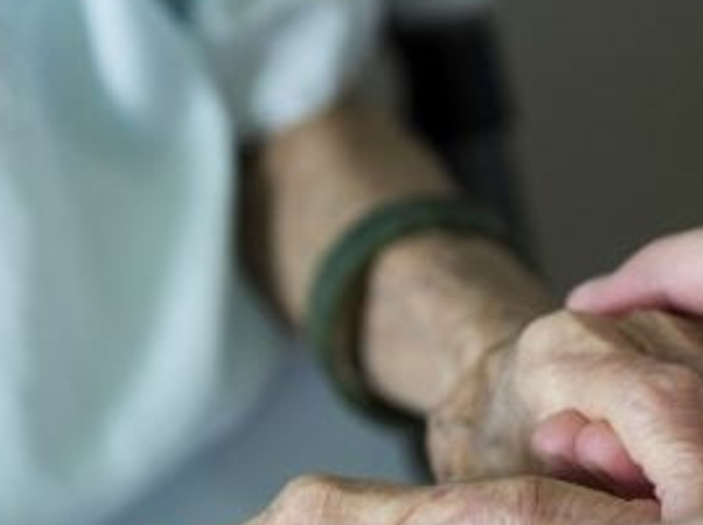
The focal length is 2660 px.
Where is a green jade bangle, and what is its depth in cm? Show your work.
Pixel: (354, 272)
Edge pixels: (322, 364), (437, 197)
Size in pixels = sqrt((437 - 322)^2 + (364 - 197)^2) = 203 px
Real size ≈ 6.3 cm
Distance from the camera = focal length * real size / size in pixels = 2660 * 6.3 / 203 = 82.6 cm
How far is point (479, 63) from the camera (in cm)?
92.4
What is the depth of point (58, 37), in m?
0.801
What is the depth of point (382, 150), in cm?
85.9
